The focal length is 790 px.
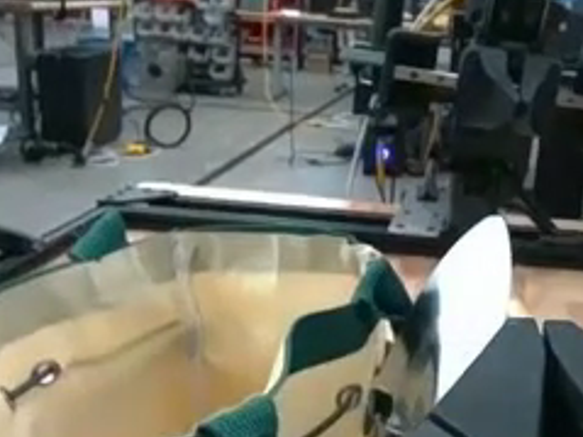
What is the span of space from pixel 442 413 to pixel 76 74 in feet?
12.303

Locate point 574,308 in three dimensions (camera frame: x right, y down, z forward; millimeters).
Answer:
(183, 59, 489)

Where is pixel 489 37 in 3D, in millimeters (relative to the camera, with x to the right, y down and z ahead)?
(138, -127, 539)

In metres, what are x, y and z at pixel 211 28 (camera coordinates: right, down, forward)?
(-0.404, -1.012, 4.393)

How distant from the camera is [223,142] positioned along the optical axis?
147.59 inches

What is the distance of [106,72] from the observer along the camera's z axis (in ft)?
12.329

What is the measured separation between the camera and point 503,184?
597mm

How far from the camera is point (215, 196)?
72.1 cm

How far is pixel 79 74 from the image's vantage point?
3.656 meters

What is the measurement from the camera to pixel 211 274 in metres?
0.323

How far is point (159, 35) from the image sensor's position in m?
4.388

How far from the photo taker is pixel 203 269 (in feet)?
1.063

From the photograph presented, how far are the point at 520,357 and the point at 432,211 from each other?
58.0 centimetres

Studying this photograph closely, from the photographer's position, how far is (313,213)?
2.216ft
